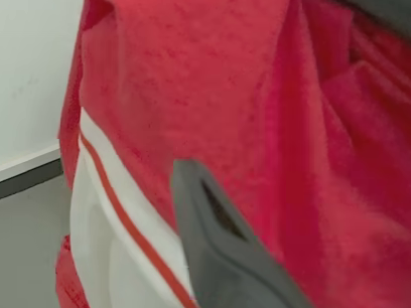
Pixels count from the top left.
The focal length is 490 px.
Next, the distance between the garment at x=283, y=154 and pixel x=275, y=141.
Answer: 0.5 centimeters.
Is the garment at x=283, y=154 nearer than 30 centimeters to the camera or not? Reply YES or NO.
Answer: YES.
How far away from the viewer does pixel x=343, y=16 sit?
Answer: 17.2 centimeters.
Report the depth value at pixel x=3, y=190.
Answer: 82.3 centimeters.
